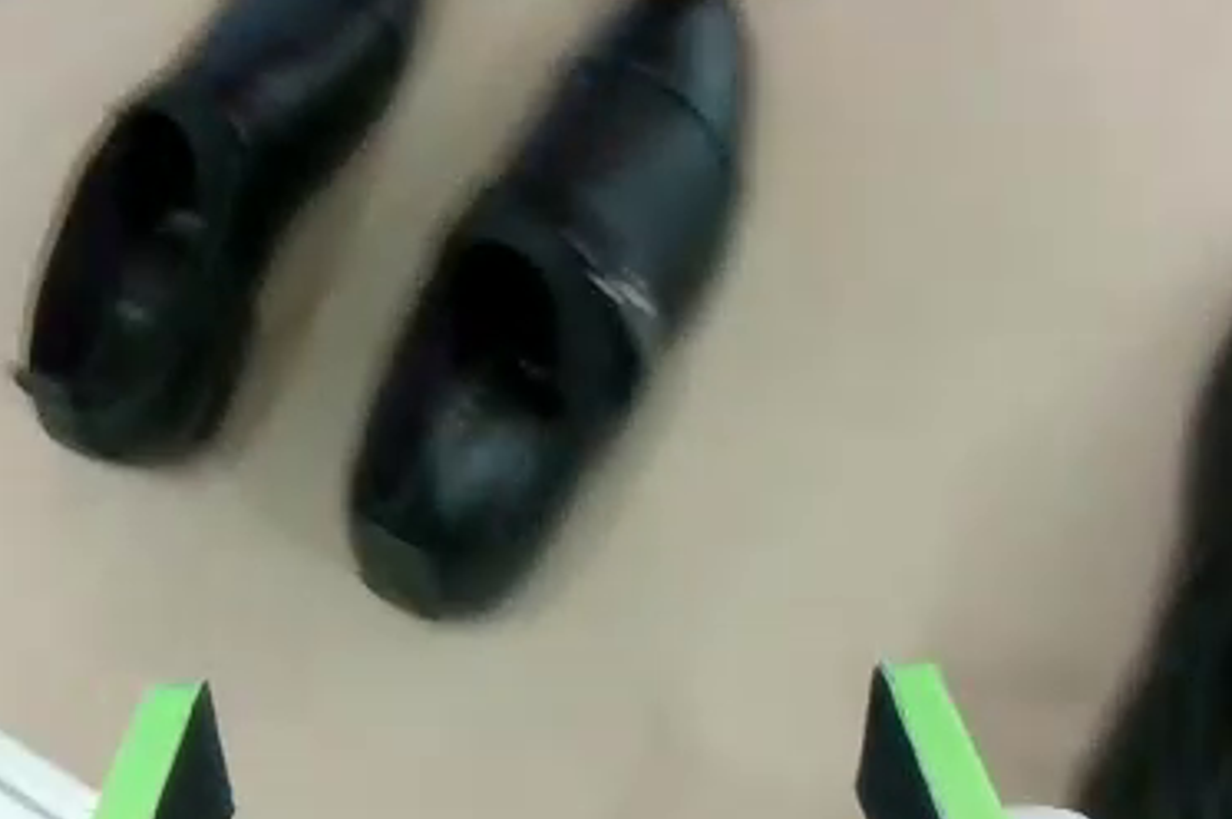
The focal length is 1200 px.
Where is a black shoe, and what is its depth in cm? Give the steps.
Position in the image: (573, 269)
Edges: (457, 227), (659, 353)
Size in pixels = sqrt((659 - 457)**2 + (353 - 227)**2) = 238 px
True size ~ 8.0 cm
Depth = focal length * true size / size in pixels = 1200 * 8.0 / 238 = 40.3 cm
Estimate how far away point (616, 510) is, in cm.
45.4
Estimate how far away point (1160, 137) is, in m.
0.46
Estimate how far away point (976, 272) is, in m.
0.46
